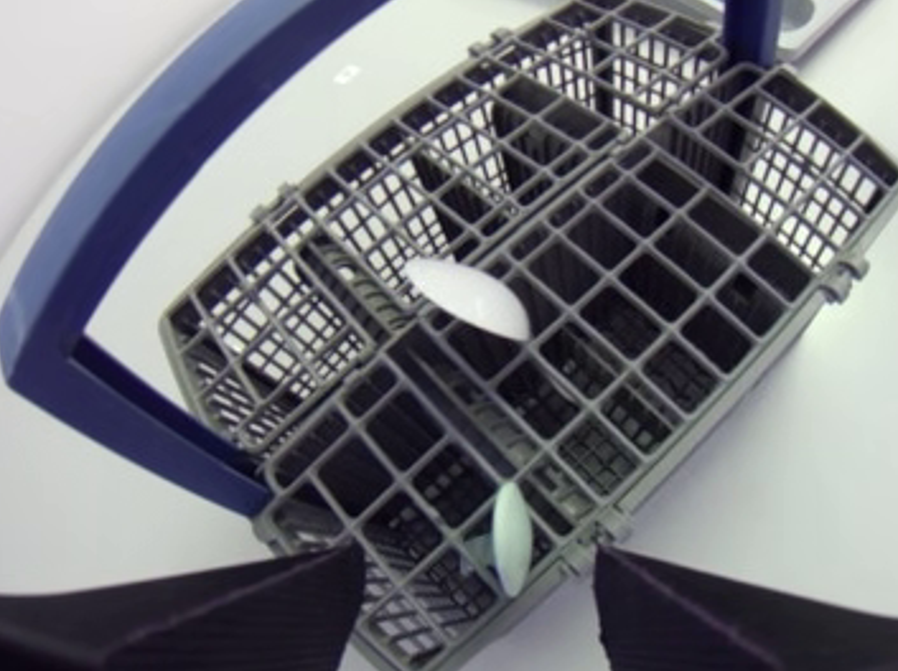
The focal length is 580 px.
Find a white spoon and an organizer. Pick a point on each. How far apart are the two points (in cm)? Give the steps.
White spoon: pixel (464, 291), depth: about 11.5 cm
Organizer: pixel (621, 171), depth: about 15.6 cm
Difference in the image plane: about 6.2 cm
Depth difference = 15.6 - 11.5 = 4.1 cm
Straight-line distance = sqrt(difference in the image plane^2 + depth difference^2) = sqrt(6.2^2 + 4.1^2) = 7.4 cm
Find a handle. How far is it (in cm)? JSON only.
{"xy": [265, 36], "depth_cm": 6.0}
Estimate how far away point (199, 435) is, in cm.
11.9
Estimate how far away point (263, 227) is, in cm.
17.2
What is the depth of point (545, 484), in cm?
14.0
